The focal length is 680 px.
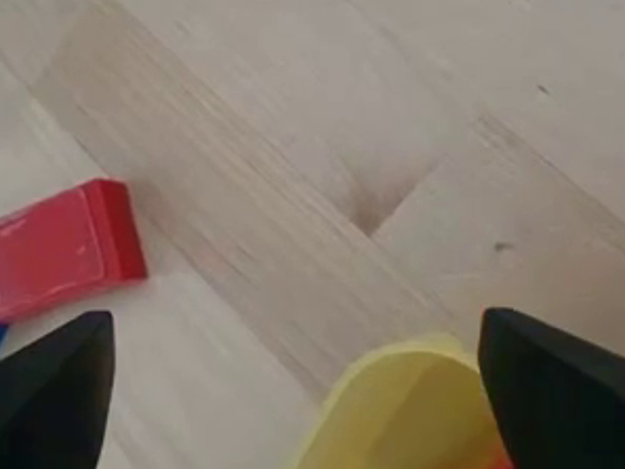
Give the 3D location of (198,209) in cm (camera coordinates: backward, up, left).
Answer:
(-22.0, 0.8, 3.7)

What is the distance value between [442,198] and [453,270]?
0.066ft

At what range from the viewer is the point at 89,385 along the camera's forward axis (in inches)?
3.57

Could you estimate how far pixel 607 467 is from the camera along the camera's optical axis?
3.14 inches

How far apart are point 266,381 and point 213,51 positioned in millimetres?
107

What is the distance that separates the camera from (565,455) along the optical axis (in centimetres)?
8.8

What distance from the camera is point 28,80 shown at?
24.3 centimetres

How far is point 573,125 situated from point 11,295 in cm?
18.1

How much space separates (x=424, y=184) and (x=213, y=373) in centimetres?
8.8

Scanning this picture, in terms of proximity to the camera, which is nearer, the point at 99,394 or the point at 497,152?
the point at 99,394

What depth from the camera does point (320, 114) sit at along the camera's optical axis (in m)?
0.208

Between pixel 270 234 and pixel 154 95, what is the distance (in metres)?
0.063

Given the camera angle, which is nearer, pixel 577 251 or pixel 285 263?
pixel 577 251

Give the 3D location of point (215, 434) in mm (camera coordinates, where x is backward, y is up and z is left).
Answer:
(-217, -64, 31)

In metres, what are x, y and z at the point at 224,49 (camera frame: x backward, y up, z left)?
(-0.218, 0.060, 0.029)

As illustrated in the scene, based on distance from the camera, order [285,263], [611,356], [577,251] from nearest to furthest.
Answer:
1. [611,356]
2. [577,251]
3. [285,263]

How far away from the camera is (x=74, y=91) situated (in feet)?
0.775

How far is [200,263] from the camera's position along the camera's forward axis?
0.219 meters

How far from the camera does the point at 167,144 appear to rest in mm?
224

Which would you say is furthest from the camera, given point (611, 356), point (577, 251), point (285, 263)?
point (285, 263)

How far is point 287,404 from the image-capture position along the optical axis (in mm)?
209

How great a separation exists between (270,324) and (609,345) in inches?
3.66

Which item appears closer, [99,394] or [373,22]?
[99,394]
